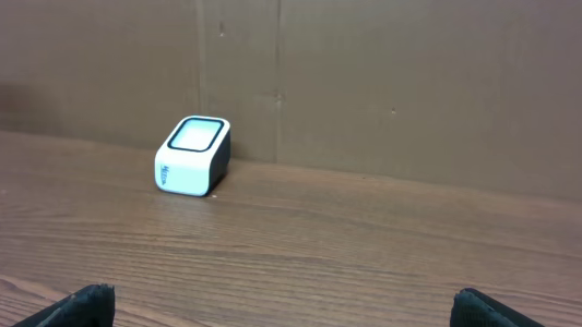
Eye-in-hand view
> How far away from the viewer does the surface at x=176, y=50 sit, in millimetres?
~627 mm.
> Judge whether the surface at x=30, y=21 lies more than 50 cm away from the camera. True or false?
True.
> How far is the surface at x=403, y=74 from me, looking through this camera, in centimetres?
~55.4 cm.
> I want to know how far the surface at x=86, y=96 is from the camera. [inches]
~27.9 in.
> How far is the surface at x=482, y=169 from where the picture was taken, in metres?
~0.579 m.
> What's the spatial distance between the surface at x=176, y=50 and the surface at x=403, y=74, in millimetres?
~388 mm.
